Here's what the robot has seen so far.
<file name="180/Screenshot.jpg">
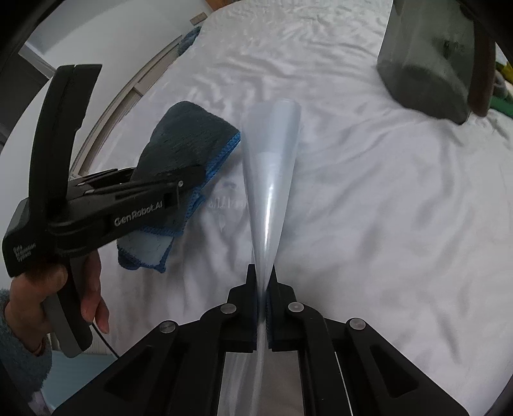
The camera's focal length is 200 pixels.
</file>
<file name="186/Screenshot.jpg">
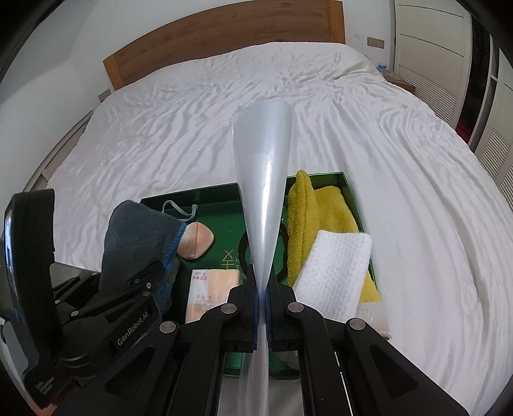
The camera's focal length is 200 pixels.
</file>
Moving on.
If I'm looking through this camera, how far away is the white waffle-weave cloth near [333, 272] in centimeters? 13.5 centimetres
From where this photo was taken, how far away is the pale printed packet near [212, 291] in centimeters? 16.8 centimetres
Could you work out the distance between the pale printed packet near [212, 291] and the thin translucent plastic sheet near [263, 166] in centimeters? 11.6 centimetres
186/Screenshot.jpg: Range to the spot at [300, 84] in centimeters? 51.3 centimetres
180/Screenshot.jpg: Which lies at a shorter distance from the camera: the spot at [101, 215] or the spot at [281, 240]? The spot at [101, 215]
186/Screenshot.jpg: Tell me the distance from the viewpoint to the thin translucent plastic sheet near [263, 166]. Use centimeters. 12.1 centimetres
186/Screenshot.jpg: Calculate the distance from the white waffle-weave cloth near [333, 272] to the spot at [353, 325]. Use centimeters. 7.1 centimetres
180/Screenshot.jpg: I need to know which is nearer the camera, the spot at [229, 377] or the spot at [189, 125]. The spot at [229, 377]
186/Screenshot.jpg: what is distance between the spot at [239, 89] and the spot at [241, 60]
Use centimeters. 36.1 centimetres
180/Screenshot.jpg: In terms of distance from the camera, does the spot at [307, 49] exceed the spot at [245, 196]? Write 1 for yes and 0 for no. 1
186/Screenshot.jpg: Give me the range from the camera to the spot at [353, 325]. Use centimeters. 6.5 centimetres
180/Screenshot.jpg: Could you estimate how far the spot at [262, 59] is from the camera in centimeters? 28.0 centimetres
